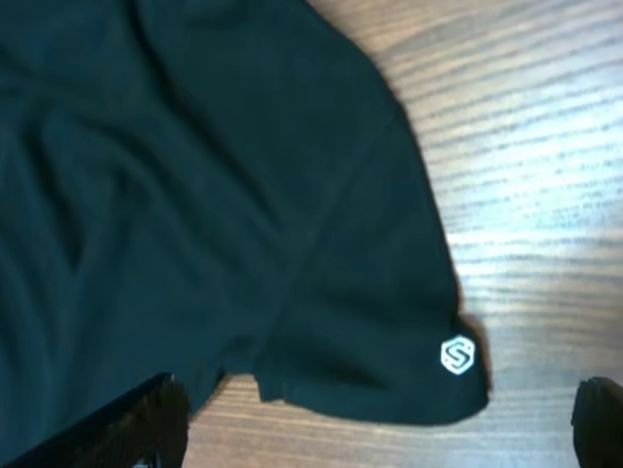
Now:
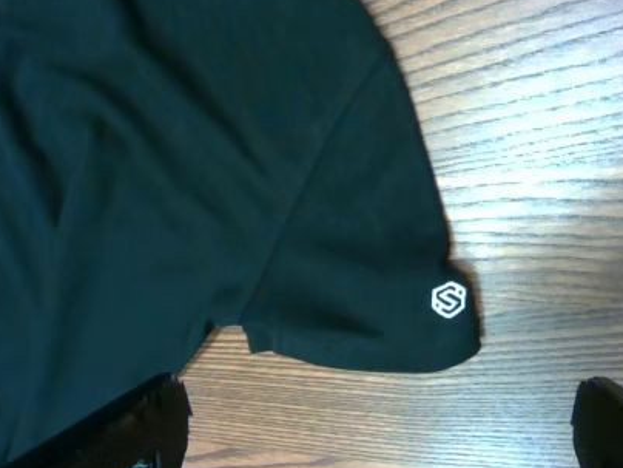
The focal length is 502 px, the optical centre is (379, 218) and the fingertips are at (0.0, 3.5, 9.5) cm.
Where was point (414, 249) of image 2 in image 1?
[423, 303]
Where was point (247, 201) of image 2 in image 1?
[262, 253]
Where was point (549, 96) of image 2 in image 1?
[554, 159]
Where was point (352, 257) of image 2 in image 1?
[363, 309]
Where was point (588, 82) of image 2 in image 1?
[591, 147]
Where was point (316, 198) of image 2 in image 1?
[329, 251]
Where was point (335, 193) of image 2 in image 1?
[347, 247]
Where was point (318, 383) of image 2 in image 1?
[327, 434]
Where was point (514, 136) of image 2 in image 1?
[520, 197]
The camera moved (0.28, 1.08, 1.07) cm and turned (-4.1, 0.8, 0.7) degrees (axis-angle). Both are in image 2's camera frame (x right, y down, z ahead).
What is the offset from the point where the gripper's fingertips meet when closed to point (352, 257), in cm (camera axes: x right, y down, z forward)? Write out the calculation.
Match in image 1: (363, 309)
Lens distortion: small
Without the rotation = (363, 309) rotated by (4.1, -0.8, -0.7) degrees = (357, 273)
Shift in y = 273 - 257 = 16 px
Pixels from centre = 273 - 218 = 55 px
Depth = (focal length * move down - pixels from centre * move ahead) / shift = (502 * 1.08 - 55 * 1.07) / 16 = (542.16 - 58.85) / 16 = 483.31 / 16 = 30.2 cm
Right of the camera = (x - centre x) * depth / focal length = (352 - 379) * 30.2 / 502 = -1.6 cm
Down from the camera = (y - centre y) * depth / focal length = (257 - 218) * 30.2 / 502 = 2.3 cm
Offset = (right, down, depth) - fingertips = (-1.6, 2.3, 30.2) - (0.0, 3.5, 9.5) = (-1.6, -1.2, 20.7) cm
If I closed now, would that point be between the fingertips? no
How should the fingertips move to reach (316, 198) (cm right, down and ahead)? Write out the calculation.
Match in image 1: (329, 251)
Lens distortion: small
Without the rotation = (329, 251) rotated by (4.1, -0.8, -0.7) degrees = (322, 216)
Shift in y = 216 - 198 = 18 px
Pixels from centre = 216 - 218 = -2 px
Depth = (focal length * move down - pixels from centre * move ahead) / shift = (502 * 1.08 - (-2) * 1.07) / 18 = (542.16 - (-2.14)) / 18 = 544.3 / 18 = 30.2 cm
Right of the camera = (x - centre x) * depth / focal length = (316 - 379) * 30.2 / 502 = -3.8 cm
Down from the camera = (y - centre y) * depth / focal length = (198 - 218) * 30.2 / 502 = -1.2 cm
Offset = (right, down, depth) - fingertips = (-3.8, -1.2, 30.2) - (0.0, 3.5, 9.5) = (-3.8, -4.7, 20.7) cm
If I closed now, would that point be between the fingertips? no
